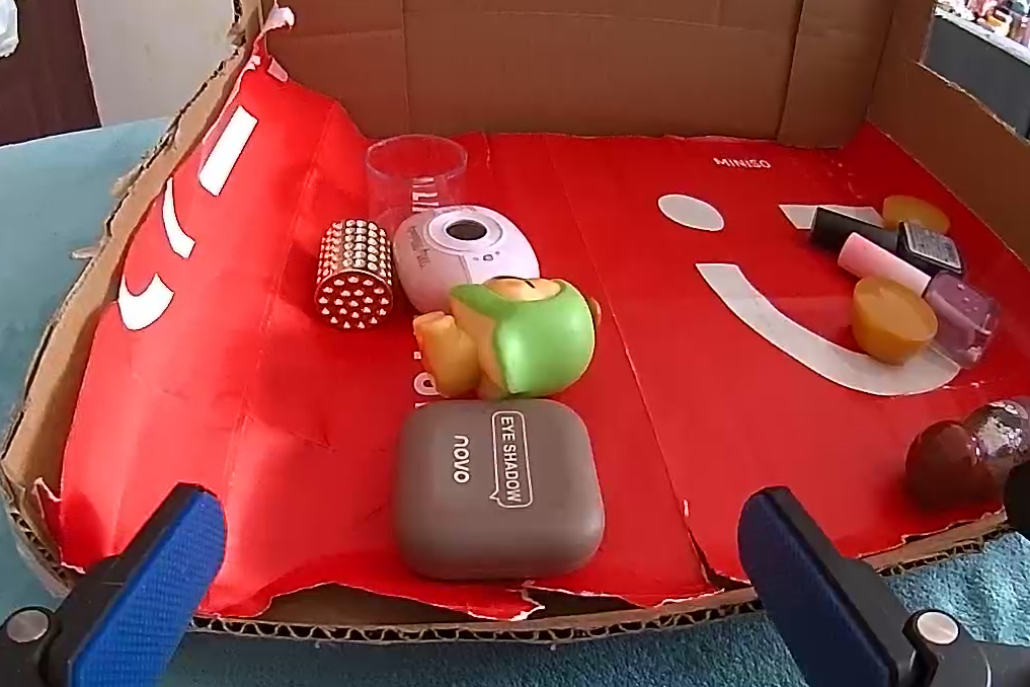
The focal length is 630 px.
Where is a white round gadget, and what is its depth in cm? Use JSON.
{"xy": [465, 254], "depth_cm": 19.7}
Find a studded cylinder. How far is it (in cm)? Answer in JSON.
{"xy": [355, 280], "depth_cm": 19.2}
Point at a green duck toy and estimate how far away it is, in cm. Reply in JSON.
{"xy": [523, 346], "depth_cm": 15.6}
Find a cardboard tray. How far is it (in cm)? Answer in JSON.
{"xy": [584, 3], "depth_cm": 27.9}
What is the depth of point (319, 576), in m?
0.131
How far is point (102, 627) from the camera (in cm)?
6.4
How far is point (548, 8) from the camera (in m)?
0.280
